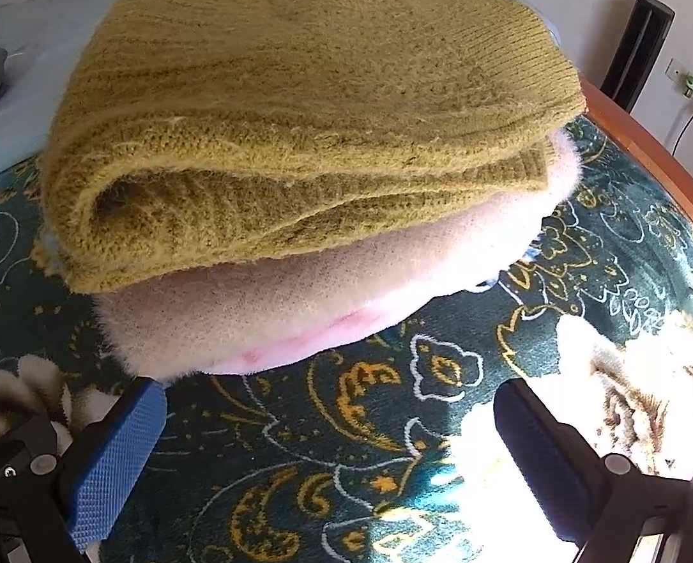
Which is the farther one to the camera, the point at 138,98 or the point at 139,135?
the point at 138,98

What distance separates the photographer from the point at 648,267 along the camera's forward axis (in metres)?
0.32

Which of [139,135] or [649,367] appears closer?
[139,135]

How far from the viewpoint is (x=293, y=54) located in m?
0.15

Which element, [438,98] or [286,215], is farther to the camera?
[438,98]

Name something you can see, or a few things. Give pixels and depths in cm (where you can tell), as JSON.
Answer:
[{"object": "fluffy cream garment", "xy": [329, 303], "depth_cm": 19.3}, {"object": "socket", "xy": [690, 85]}, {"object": "folded olive knit sweater", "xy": [317, 117], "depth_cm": 11.4}]

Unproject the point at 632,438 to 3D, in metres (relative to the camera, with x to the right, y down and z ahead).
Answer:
(0.228, 0.126, 0.232)

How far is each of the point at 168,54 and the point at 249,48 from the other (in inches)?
1.39

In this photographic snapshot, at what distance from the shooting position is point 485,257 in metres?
0.26

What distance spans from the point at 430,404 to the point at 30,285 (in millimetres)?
334

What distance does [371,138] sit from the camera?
0.12 meters

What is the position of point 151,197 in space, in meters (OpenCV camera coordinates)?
(-0.053, -0.023, 0.096)

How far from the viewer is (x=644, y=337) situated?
279 millimetres

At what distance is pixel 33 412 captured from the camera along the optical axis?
20.1 cm

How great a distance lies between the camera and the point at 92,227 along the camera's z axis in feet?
0.27

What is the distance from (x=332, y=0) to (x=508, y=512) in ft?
1.10

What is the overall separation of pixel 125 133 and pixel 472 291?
0.876 feet

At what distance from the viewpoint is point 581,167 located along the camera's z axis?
403 mm
